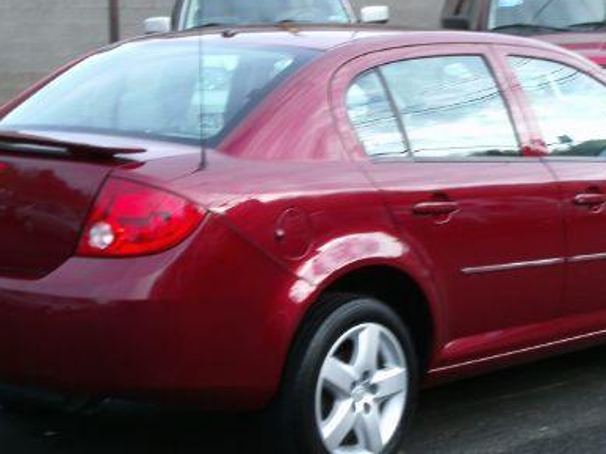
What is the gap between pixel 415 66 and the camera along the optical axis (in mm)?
5997

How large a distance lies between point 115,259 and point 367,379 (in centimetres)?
106

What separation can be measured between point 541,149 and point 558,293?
586 millimetres

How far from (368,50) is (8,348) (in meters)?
1.78

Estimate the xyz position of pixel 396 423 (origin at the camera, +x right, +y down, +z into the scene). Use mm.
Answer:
(337, 703, 5591)

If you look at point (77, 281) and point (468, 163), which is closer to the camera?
point (77, 281)

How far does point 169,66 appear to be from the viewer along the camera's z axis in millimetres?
5943

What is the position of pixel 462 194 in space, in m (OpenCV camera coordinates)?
(0.60, -0.12, 5.84)

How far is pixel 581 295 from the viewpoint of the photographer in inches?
251

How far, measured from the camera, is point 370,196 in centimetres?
549

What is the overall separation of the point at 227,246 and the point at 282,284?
0.80 ft

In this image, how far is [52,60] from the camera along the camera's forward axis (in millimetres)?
23884

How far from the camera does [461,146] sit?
236 inches

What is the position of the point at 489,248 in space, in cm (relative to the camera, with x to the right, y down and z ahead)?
(71, 8, 592)

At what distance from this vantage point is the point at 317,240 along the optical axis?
5286 mm

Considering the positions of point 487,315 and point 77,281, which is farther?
point 487,315

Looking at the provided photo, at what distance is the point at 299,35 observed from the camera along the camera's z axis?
19.9 ft

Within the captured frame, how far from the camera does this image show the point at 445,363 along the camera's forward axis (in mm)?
5865

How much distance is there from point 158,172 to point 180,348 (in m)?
0.57

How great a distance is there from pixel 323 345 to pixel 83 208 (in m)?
0.93

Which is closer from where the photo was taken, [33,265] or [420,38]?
[33,265]
